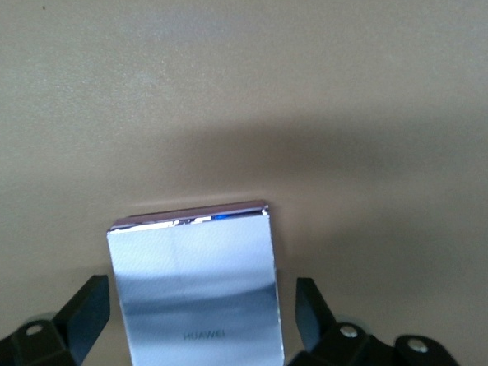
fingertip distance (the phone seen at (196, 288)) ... 22 millimeters
